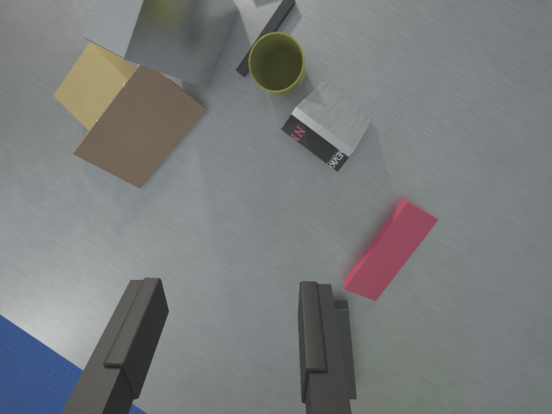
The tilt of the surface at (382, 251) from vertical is 65 deg.
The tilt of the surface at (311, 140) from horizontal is 0 deg.
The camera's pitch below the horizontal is 75 deg.
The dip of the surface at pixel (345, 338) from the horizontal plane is 0 deg.
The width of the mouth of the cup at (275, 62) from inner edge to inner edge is 52 mm.
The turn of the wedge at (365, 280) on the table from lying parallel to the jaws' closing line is 61 deg.
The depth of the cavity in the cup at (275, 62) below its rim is 57 mm.
